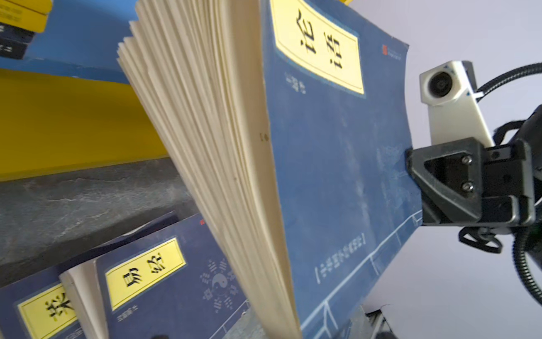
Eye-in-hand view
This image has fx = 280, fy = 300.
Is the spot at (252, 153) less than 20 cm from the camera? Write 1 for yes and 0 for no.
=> 1
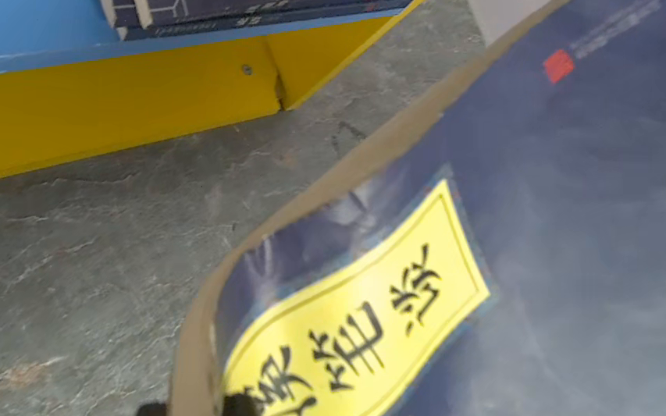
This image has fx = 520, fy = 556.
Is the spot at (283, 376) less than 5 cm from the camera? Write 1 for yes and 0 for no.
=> 0
